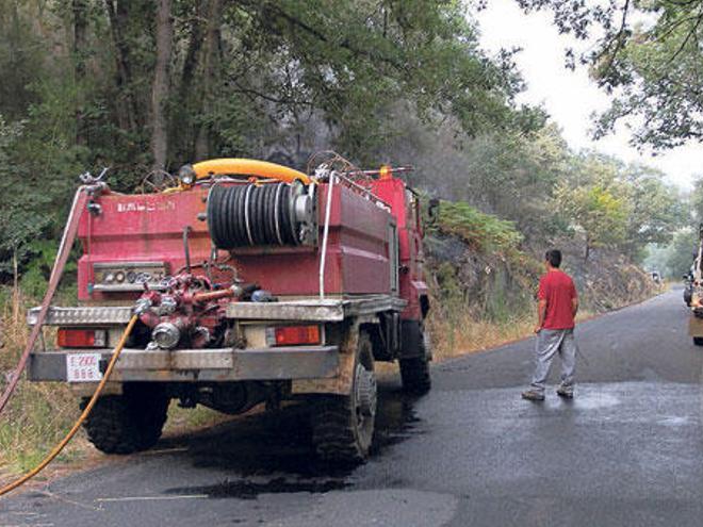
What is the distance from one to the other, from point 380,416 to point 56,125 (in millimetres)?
7008

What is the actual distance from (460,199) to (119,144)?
13835mm

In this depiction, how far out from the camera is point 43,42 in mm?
14336

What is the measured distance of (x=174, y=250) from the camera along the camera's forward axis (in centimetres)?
687

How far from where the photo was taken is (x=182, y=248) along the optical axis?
22.5 feet

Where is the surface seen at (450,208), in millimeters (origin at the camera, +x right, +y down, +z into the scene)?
(2609, -1465, 21825)

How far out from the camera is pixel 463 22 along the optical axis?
24431mm

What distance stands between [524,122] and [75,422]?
10.3m

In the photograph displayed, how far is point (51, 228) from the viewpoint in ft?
39.1

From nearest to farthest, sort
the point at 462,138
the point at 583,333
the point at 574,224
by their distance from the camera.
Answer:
the point at 583,333 < the point at 462,138 < the point at 574,224

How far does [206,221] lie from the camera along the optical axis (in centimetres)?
670

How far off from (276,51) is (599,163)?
1491 inches

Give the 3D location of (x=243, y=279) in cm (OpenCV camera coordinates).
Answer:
(-87, 13, 673)

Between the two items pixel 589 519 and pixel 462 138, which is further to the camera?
pixel 462 138

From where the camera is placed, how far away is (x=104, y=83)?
1453cm

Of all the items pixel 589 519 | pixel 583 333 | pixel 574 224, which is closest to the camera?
pixel 589 519

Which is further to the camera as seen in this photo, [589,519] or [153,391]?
[153,391]

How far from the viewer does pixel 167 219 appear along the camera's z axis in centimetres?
688

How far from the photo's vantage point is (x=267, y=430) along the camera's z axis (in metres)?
8.26

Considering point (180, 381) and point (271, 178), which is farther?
point (271, 178)

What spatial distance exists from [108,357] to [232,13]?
10662 mm

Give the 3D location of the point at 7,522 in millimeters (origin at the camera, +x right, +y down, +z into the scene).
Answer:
(-2181, 1645, 5322)

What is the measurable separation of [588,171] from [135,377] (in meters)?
44.3
